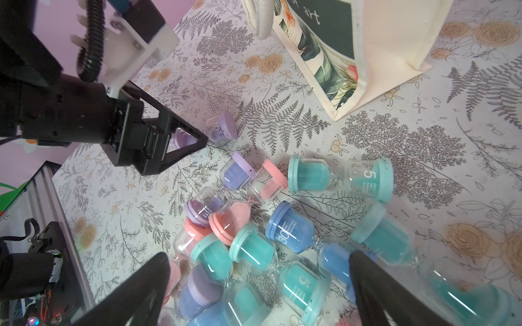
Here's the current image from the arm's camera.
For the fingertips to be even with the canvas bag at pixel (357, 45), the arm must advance 13.2 centimetres.
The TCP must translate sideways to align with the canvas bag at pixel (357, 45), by 9.1 centimetres right.
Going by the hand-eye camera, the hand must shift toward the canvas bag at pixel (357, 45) up.
